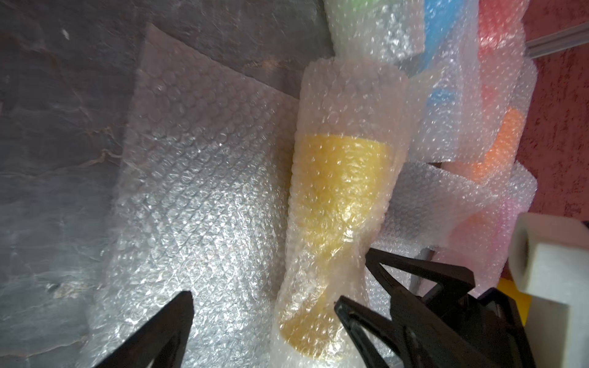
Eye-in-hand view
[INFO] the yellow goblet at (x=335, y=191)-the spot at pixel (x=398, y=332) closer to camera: The spot at pixel (x=398, y=332)
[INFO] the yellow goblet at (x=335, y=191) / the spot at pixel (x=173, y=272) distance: 5.8 inches
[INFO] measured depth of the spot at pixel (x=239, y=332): 8.0 inches
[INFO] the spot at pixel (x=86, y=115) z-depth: 5.5 inches
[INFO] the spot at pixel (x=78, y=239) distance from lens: 5.6 inches
